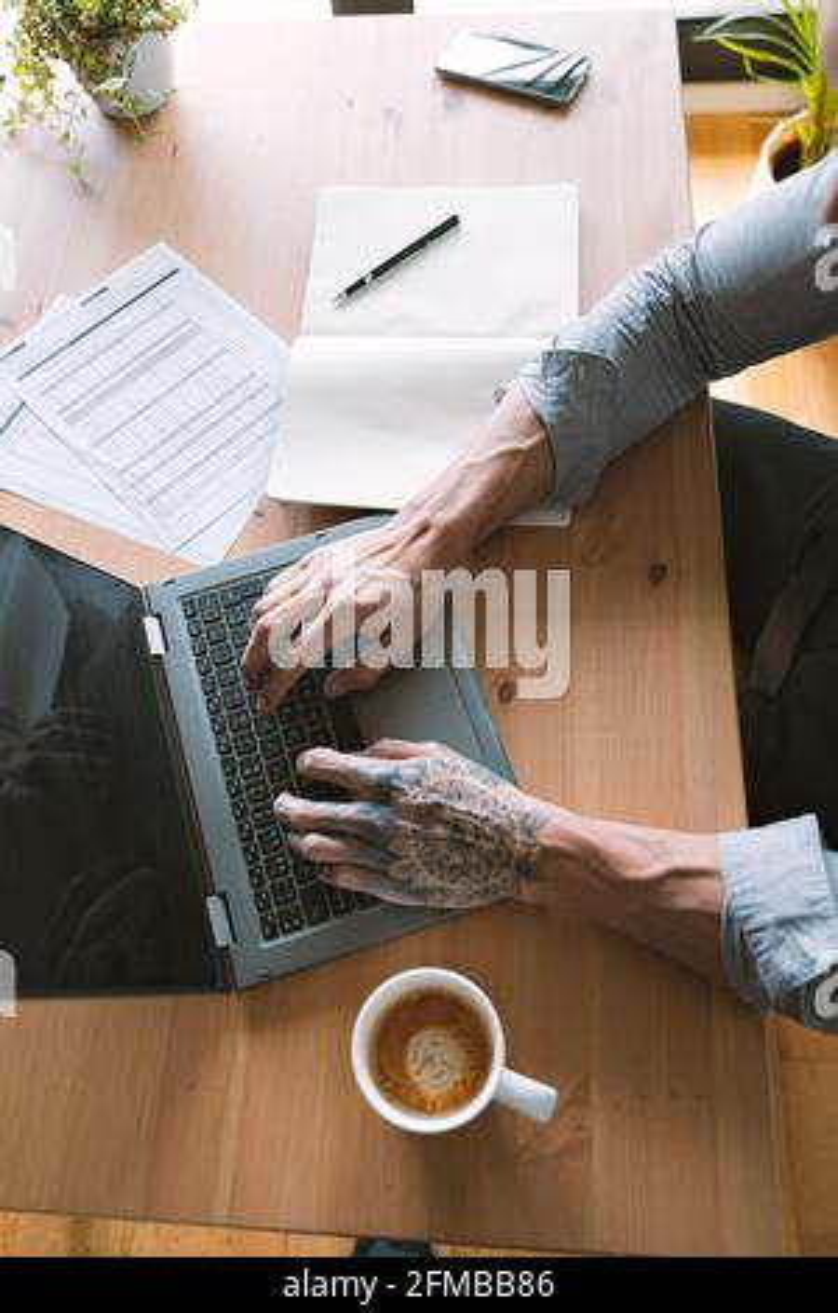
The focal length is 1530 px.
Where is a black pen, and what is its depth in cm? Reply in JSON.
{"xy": [398, 258], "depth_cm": 129.5}
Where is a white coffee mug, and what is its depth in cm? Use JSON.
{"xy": [493, 1085], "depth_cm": 99.3}
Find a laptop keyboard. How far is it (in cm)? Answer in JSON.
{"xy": [266, 761], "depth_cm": 114.9}
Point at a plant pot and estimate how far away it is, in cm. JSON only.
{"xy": [138, 76], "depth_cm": 137.8}
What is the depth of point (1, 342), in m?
1.317
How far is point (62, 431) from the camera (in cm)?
127.8
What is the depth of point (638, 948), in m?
1.078
